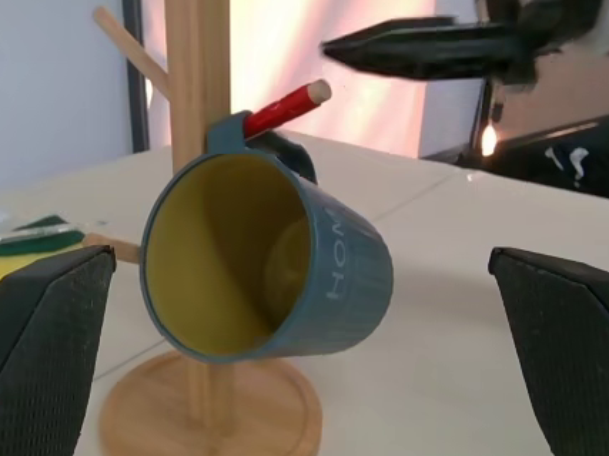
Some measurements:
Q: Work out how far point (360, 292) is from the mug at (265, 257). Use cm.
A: Roughly 6.2 cm
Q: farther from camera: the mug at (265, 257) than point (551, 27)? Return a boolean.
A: True
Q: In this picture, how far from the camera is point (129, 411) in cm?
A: Roughly 31.7 cm
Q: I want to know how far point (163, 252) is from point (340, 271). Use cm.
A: Roughly 7.0 cm
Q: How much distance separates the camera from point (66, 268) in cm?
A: Roughly 8.1 cm
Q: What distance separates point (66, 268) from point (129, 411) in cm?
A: Roughly 26.5 cm
